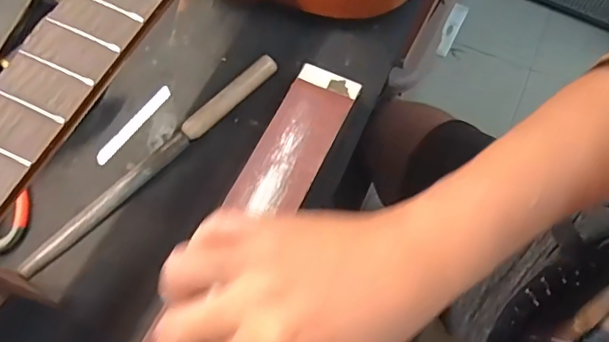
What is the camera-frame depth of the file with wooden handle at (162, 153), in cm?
38.3
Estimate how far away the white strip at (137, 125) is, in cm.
39.7
